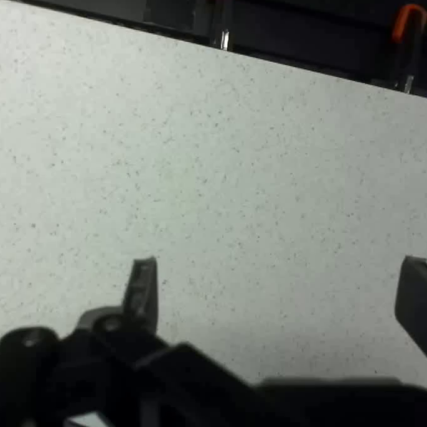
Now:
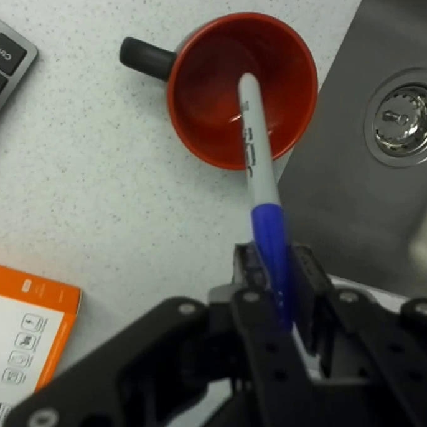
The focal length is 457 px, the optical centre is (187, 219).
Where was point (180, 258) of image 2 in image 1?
out of view
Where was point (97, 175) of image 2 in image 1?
out of view
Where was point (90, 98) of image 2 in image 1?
out of view
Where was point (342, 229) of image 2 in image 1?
out of view
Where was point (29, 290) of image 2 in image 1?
out of view
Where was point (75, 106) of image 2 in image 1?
out of view
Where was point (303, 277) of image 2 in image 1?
on the gripper
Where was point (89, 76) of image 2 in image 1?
out of view
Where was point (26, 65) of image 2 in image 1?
out of view
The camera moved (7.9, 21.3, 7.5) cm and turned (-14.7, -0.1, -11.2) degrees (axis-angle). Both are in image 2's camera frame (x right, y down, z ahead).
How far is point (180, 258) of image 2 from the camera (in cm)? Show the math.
In image 1: out of view, so can't triangulate
Depth ≈ 39.7 cm
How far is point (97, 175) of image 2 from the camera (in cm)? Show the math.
In image 1: out of view, so can't triangulate
Depth ≈ 35.9 cm
